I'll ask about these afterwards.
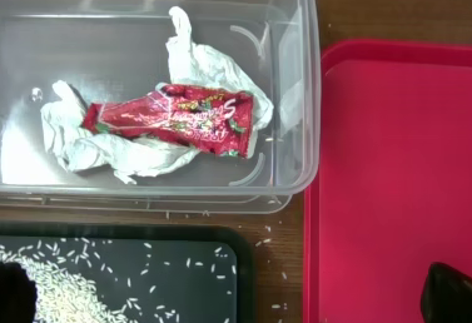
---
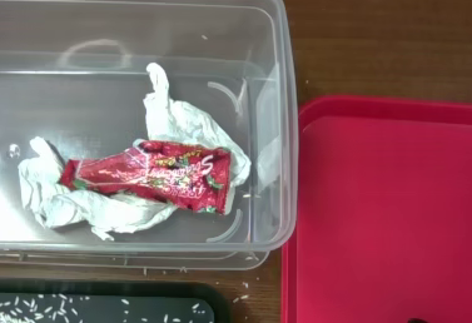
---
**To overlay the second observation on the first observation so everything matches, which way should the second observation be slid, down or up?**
Up

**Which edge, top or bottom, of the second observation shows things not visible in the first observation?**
Top

